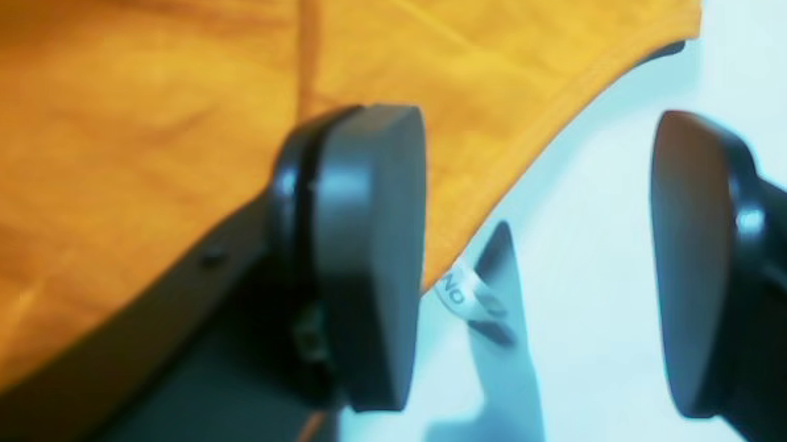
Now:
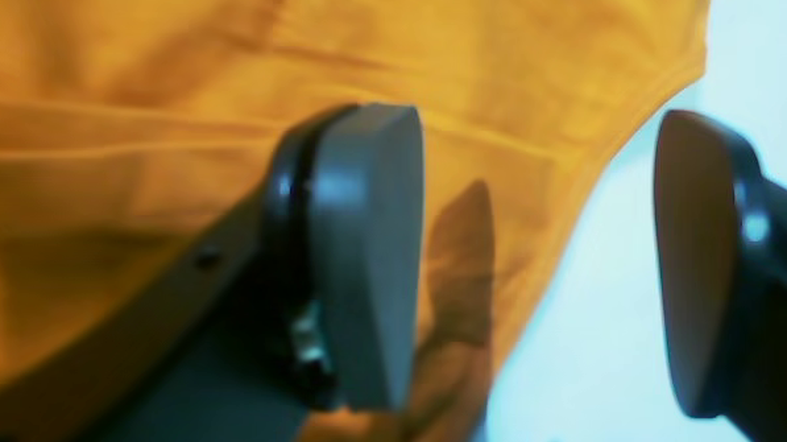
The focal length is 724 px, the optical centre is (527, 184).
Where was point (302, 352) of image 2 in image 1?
on the gripper
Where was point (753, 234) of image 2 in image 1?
on the gripper
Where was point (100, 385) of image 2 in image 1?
on the gripper
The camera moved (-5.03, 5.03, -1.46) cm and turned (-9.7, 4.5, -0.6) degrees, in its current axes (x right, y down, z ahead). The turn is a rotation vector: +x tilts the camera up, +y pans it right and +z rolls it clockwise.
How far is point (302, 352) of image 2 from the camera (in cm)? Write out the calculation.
Same point in image 1: it moves with the camera, so can't triangulate
Estimated depth ≈ 8.8 cm
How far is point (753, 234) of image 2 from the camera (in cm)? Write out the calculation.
Same point in image 1: it moves with the camera, so can't triangulate
Estimated depth ≈ 8.2 cm
